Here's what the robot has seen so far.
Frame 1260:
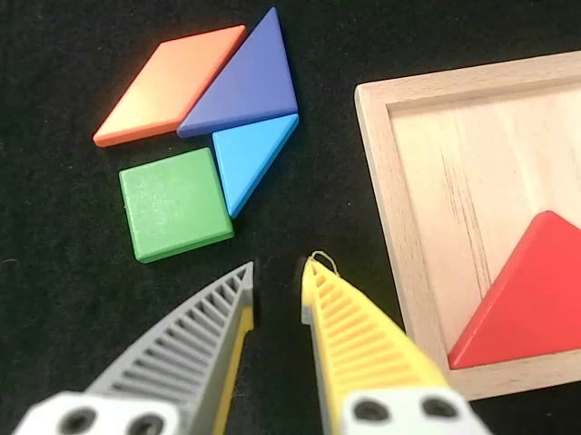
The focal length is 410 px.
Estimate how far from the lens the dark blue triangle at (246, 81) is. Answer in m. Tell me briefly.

It's 0.158m away.

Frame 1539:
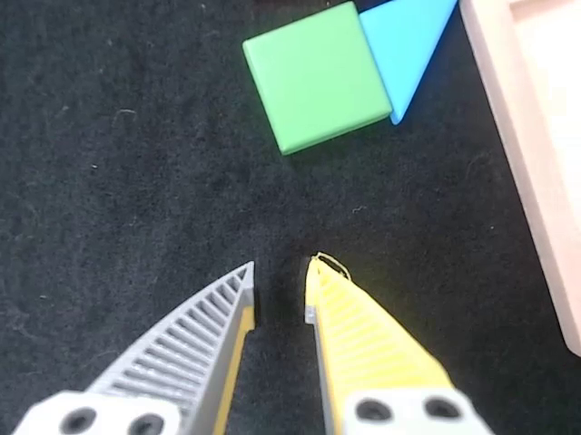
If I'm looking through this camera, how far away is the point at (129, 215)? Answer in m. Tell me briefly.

Roughly 0.132m from the viewpoint.

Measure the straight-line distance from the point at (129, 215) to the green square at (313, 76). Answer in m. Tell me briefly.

approx 0.071m

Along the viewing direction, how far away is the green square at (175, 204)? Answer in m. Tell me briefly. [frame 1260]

It's 0.145m away.

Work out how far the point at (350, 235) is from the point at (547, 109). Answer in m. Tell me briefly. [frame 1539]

roughly 0.072m

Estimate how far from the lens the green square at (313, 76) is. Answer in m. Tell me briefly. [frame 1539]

Looks like 0.118m.

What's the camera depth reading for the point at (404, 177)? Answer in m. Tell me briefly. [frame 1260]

Close to 0.157m.

